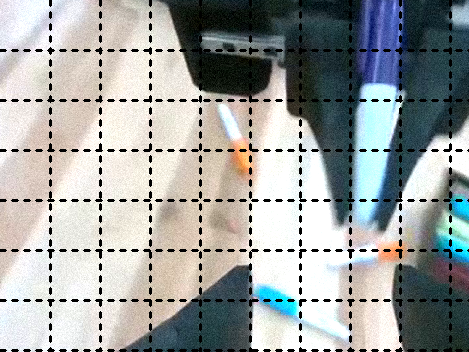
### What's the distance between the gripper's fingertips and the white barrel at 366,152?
0.053 meters

